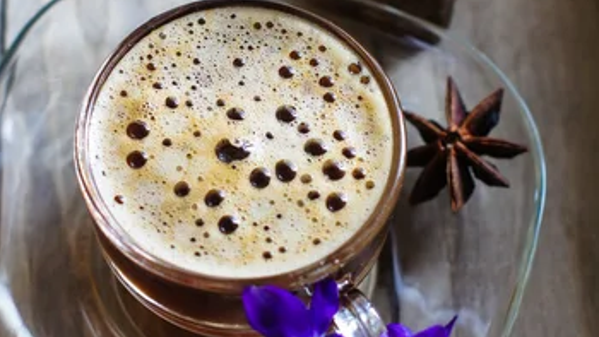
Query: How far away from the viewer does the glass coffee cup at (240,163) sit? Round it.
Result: 39 centimetres
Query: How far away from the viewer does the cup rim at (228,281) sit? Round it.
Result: 37 centimetres
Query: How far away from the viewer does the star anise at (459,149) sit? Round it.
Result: 42 centimetres
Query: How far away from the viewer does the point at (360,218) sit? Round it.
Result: 38 centimetres
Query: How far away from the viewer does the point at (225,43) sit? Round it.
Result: 40 centimetres
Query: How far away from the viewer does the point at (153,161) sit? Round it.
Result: 39 centimetres
